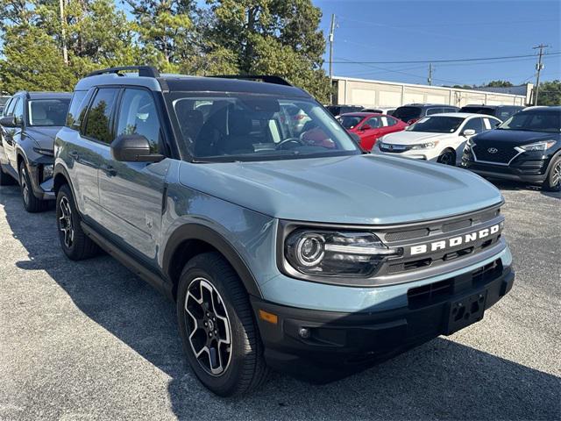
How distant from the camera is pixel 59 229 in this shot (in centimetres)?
536

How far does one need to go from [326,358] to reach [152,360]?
1459 millimetres

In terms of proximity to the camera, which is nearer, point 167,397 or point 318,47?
point 167,397

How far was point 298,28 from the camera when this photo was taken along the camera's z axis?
34.2 m

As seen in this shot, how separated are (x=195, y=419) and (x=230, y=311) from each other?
26.1 inches

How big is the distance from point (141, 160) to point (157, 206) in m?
0.32

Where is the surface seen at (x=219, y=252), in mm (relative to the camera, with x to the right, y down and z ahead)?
(-348, 238, 2623)

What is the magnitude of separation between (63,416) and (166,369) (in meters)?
0.66

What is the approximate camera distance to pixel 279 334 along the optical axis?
7.38ft

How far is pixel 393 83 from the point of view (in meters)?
55.0

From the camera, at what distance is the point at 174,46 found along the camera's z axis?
2966 centimetres

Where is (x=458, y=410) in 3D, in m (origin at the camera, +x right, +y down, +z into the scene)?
(1.03, 1.15, 2.64)

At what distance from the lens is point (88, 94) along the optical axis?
472cm

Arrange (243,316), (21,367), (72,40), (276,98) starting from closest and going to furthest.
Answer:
(243,316), (21,367), (276,98), (72,40)

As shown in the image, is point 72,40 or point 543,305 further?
point 72,40

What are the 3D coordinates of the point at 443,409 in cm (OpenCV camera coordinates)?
(94, 115, 265)

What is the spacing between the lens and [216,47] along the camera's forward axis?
32.5 meters

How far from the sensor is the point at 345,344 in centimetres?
218

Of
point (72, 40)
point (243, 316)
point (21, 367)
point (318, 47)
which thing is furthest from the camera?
point (318, 47)

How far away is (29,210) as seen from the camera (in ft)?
24.2

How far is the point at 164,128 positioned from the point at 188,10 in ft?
125

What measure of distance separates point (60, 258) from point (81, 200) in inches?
41.0

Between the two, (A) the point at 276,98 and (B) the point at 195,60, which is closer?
(A) the point at 276,98
